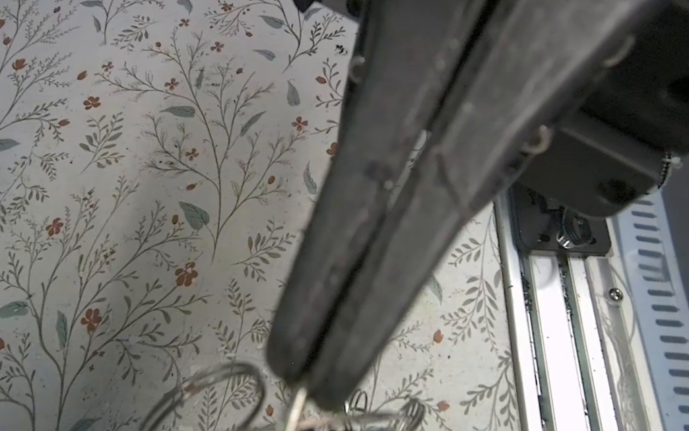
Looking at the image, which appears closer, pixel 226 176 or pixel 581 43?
pixel 581 43

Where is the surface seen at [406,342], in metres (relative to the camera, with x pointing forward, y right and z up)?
(0.331, 0.044, -0.086)

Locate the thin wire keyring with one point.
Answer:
(202, 418)

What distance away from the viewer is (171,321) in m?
0.336

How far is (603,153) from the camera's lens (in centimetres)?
9.8

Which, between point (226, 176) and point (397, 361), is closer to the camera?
point (397, 361)

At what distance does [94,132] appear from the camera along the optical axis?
0.412 metres

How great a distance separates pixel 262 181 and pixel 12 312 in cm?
21.8

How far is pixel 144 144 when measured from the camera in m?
0.406

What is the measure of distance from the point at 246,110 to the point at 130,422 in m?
0.264

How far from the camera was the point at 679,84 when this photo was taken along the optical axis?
9.0 cm

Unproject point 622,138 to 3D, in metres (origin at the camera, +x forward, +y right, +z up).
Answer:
(0.100, 0.060, 0.016)

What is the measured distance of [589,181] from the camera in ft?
0.344

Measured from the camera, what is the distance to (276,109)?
425 mm

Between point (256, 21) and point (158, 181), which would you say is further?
point (256, 21)

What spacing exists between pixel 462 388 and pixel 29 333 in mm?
323

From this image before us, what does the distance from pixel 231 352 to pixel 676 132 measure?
0.975ft

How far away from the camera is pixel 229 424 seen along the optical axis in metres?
0.306
